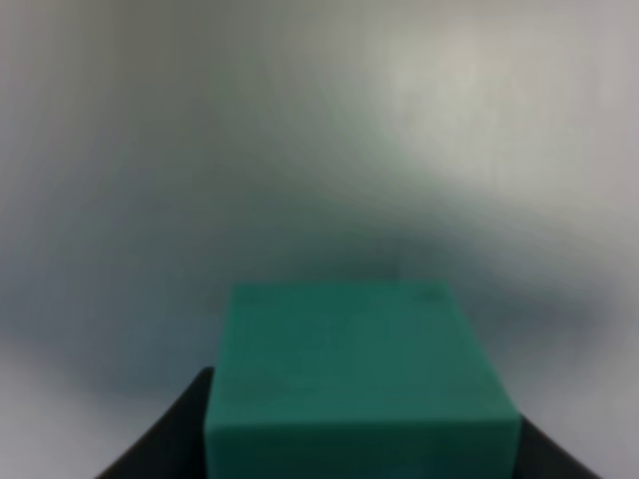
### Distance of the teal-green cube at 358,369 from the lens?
3.9 inches

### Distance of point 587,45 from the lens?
5.0 inches

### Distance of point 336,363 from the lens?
4.0 inches

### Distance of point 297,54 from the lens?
4.8 inches

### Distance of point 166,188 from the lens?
5.1 inches

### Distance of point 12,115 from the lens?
4.7 inches

